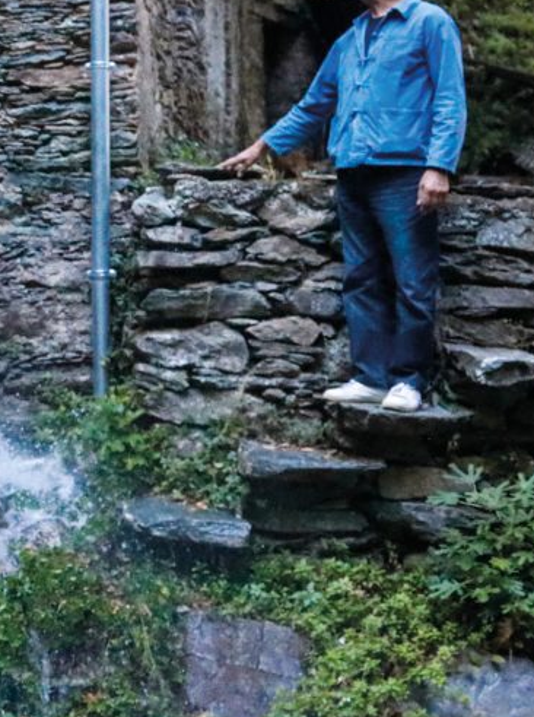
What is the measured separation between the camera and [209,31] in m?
7.79

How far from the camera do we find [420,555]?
5.15 metres

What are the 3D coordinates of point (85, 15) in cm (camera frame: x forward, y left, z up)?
(600, 103, 195)

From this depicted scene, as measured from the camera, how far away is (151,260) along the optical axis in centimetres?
561

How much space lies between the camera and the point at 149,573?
5138 mm

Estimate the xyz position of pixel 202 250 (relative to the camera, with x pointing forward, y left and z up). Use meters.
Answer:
(5.57, 0.34, 0.56)

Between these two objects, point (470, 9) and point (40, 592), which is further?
point (470, 9)

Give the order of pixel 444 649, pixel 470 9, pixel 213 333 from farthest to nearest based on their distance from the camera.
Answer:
1. pixel 470 9
2. pixel 213 333
3. pixel 444 649

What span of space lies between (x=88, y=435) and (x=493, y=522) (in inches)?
82.8

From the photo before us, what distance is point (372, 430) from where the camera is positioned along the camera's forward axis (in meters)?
4.98

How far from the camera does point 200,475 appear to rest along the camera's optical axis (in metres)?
5.38

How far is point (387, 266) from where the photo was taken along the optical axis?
5108 mm

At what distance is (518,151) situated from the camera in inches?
417

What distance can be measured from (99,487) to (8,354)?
116 cm

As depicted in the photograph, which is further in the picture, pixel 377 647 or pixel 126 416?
pixel 126 416

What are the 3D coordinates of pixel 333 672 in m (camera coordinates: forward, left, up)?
(4.64, -0.28, -1.33)

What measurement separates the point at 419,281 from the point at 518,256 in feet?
2.34

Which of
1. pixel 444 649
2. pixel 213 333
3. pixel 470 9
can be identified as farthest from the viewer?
pixel 470 9

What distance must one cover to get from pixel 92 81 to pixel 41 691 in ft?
10.5

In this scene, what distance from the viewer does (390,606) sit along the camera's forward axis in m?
4.87

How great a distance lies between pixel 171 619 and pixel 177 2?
13.6 ft

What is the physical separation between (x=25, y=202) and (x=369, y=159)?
88.0 inches

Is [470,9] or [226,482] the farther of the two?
[470,9]
